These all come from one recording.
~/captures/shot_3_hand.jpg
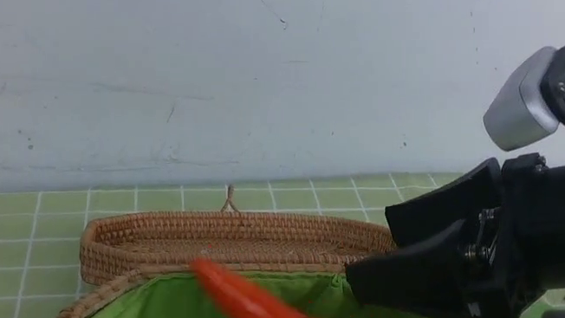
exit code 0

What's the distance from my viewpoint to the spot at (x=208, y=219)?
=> About 62.8 cm
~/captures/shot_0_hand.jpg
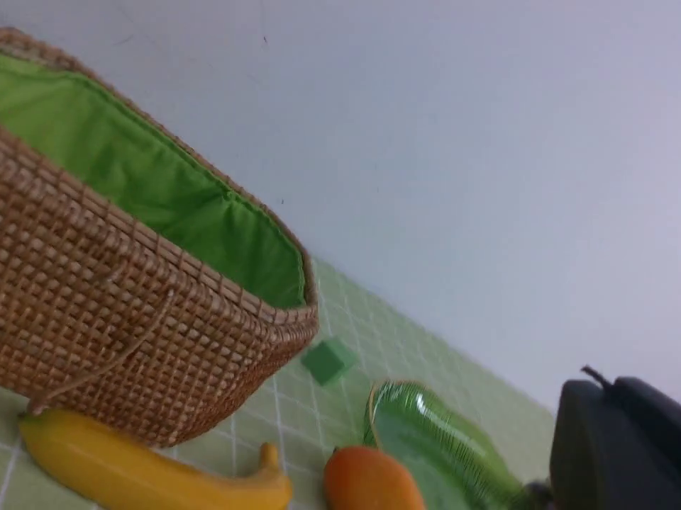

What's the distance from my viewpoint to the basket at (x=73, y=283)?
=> About 32.7 cm
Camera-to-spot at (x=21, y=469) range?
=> About 34.4 cm
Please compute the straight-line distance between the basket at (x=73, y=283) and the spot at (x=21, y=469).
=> About 10.7 cm
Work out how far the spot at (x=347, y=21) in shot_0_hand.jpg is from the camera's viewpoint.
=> About 72.4 cm
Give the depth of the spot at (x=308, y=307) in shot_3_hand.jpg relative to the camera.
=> About 54.1 cm
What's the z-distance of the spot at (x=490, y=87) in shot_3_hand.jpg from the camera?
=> About 83.1 cm
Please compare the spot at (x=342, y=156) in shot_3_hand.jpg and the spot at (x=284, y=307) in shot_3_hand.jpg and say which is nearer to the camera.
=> The spot at (x=284, y=307) in shot_3_hand.jpg
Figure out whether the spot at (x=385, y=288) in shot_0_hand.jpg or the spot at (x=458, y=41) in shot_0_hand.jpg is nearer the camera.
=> The spot at (x=458, y=41) in shot_0_hand.jpg
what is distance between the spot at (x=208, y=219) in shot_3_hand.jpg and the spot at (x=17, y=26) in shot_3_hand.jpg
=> About 25.0 cm
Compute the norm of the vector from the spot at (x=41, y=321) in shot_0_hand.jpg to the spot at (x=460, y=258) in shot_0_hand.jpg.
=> About 66.0 cm
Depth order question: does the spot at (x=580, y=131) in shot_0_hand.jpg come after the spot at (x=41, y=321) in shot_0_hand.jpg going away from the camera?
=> Yep
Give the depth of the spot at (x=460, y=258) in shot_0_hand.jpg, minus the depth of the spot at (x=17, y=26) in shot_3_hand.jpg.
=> 21.1 cm
